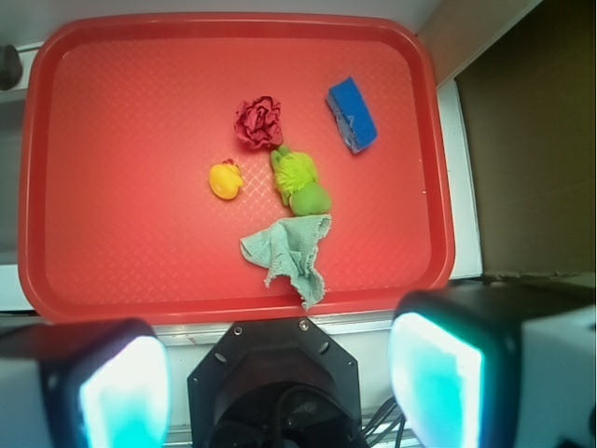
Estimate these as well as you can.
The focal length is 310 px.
**Supposing the image were spun a quarter turn twice, would the dark red fabric ball lie to the right or left of the bright blue sponge?**
right

**If this shot were displayed unmirrored, unlike a selfie preview, is the bright blue sponge on the right or left of the yellow toy near 225,179?**
right

